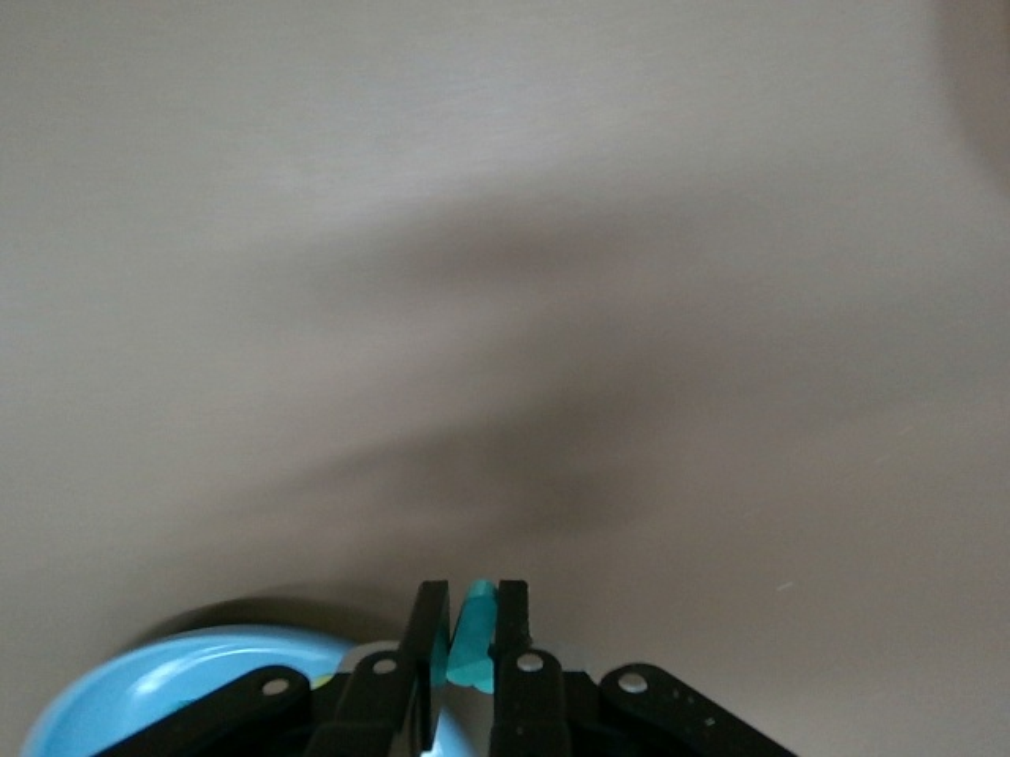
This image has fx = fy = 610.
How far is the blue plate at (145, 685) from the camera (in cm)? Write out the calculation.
Physical size: about 12.6 cm
Edges: (33, 727), (323, 634)
Size in the image = sqrt((323 - 33)^2 + (727 - 634)^2) = 305 px
Distance = focal length * physical size / size in the image = 610 * 12.6 / 305 = 25.2 cm
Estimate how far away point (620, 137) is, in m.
0.217
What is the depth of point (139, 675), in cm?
26.3
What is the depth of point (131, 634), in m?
0.273
